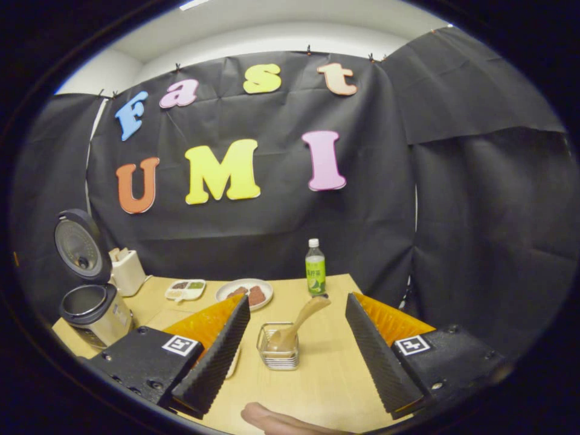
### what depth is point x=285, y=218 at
821 mm

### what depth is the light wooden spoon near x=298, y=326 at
302 mm

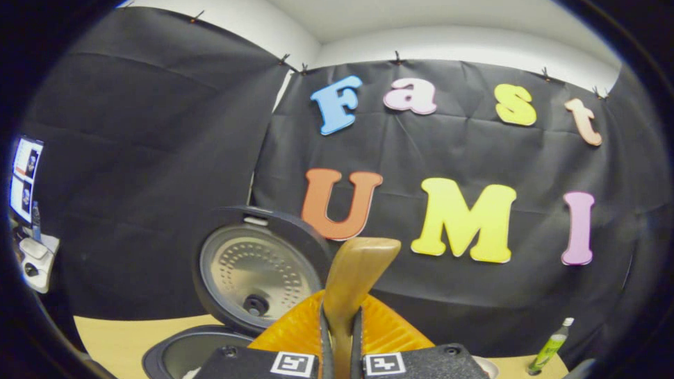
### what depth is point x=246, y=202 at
948 mm

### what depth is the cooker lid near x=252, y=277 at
262 mm

